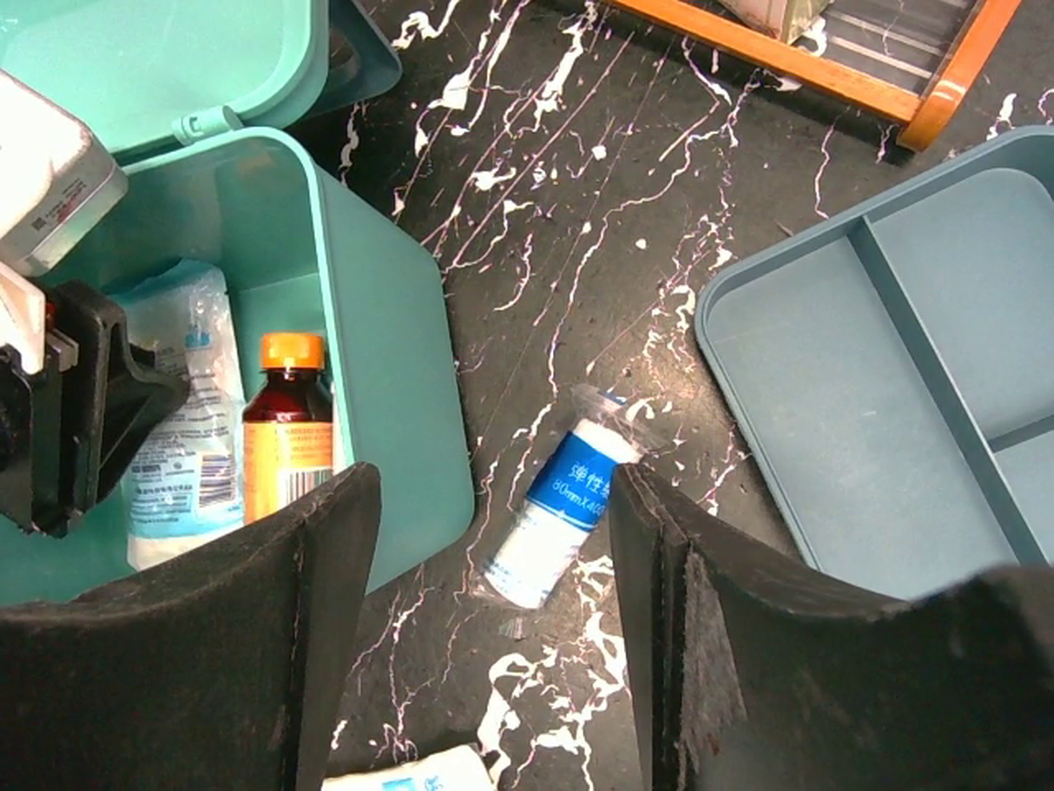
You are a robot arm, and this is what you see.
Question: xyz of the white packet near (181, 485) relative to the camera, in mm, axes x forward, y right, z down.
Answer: 315, -169, 41

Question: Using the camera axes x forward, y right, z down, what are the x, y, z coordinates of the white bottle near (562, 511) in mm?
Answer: 270, 14, 46

